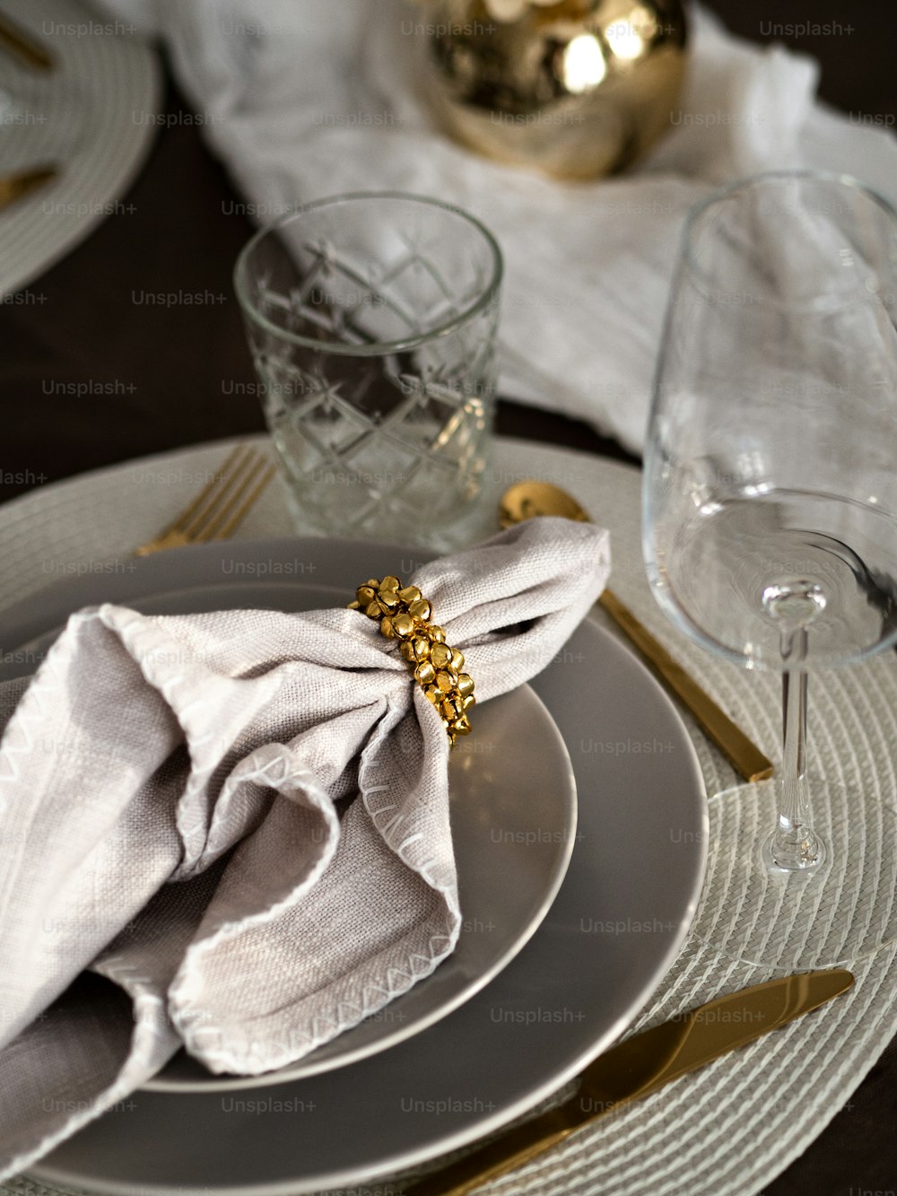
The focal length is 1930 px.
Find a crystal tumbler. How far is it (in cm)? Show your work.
Pixel: (376, 360)
Edge pixels: (359, 195), (395, 539)
Size in pixels = sqrt((395 - 359)^2 + (539 - 195)^2) = 346 px
True size ≈ 11.3 cm
Depth = focal length * true size / size in pixels = 1930 * 11.3 / 346 = 63.0 cm
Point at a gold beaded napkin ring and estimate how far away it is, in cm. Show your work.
Pixel: (422, 649)
Edge pixels: (375, 578), (470, 729)
Size in pixels = sqrt((470 - 375)^2 + (729 - 578)^2) = 178 px
True size ≈ 4.7 cm
Depth = focal length * true size / size in pixels = 1930 * 4.7 / 178 = 51.0 cm
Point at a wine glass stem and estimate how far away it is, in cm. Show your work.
Pixel: (795, 780)
Edge pixels: (792, 627), (795, 871)
Size in pixels = sqrt((795 - 792)^2 + (871 - 627)^2) = 244 px
True size ≈ 6.5 cm
Depth = focal length * true size / size in pixels = 1930 * 6.5 / 244 = 51.4 cm
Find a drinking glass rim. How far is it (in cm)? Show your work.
Pixel: (379, 344)
Edge pixels: (233, 287), (504, 270)
Size in pixels = sqrt((504 - 233)^2 + (287 - 270)^2) = 272 px
True size ≈ 8.3 cm
Depth = focal length * true size / size in pixels = 1930 * 8.3 / 272 = 58.9 cm
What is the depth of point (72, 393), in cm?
75.6
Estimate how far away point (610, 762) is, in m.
0.518
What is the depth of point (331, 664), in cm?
50.1
